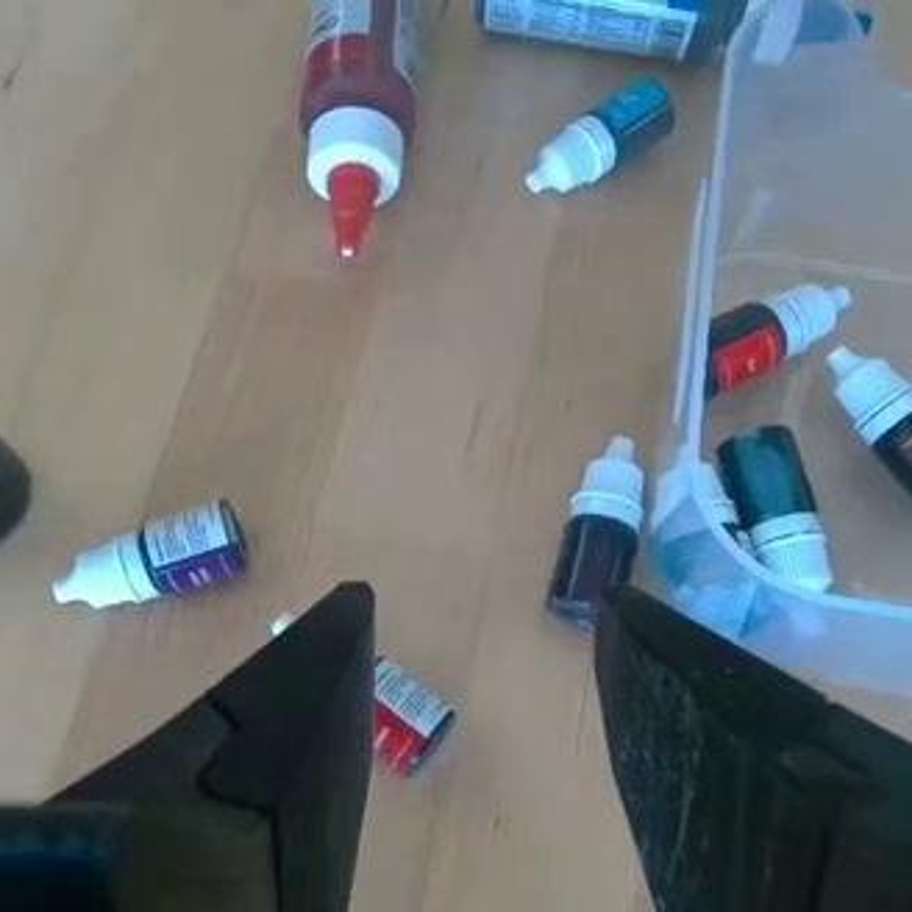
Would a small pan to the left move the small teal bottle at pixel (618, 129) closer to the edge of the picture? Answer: Yes
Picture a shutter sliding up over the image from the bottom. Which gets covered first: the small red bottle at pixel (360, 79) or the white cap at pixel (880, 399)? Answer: The white cap
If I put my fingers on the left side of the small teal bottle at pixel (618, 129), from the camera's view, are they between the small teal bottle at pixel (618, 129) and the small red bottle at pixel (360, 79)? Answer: Yes
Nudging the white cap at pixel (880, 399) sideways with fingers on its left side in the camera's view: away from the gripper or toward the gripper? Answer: Away from the gripper
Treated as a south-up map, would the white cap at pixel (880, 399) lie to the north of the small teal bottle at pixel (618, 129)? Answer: Yes
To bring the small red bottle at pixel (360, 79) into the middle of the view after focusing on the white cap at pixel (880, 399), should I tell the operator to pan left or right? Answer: Left
